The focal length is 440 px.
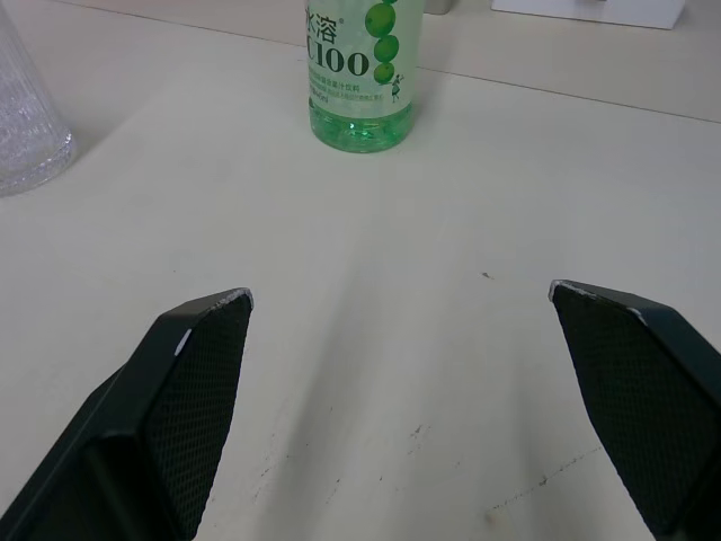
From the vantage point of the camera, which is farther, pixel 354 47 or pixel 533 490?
pixel 354 47

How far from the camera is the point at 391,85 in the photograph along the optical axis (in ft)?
0.774

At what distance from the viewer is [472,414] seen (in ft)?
0.527

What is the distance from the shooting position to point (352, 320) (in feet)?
0.607

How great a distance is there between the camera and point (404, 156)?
0.261 m

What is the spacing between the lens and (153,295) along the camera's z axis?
0.191 meters

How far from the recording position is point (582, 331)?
0.090m

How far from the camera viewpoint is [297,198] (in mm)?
235

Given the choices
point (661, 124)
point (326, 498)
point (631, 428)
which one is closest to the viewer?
point (631, 428)

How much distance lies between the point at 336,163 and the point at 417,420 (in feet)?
0.502

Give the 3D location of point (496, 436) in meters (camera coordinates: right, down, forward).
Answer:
(0.048, 0.060, 0.156)

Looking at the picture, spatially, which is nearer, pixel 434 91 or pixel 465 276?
pixel 465 276

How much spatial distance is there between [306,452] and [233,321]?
0.266 feet

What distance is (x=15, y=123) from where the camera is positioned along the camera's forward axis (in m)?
0.217

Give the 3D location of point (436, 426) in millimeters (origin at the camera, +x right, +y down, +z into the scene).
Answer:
(27, 57, 158)

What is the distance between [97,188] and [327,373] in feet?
0.546

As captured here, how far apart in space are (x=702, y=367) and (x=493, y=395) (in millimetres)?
108

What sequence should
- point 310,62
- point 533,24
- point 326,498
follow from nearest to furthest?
1. point 326,498
2. point 310,62
3. point 533,24

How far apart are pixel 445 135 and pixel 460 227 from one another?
0.079m

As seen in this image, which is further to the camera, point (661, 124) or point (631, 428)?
point (661, 124)

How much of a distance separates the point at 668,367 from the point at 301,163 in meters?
0.218

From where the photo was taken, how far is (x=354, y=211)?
22.9 centimetres

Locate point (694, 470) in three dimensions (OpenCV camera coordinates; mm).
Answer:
(47, 29, 61)
